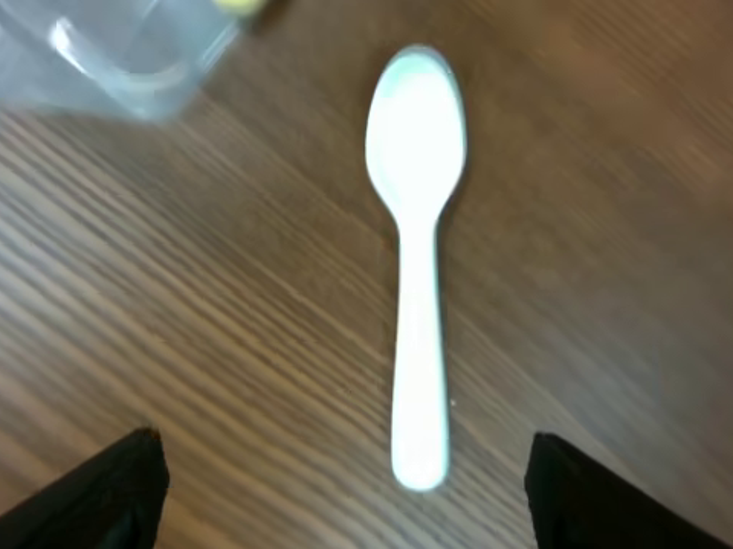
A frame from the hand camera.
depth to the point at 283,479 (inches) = 7.8
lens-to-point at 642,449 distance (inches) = 7.8
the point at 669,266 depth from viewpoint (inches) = 7.3
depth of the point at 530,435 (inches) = 7.7
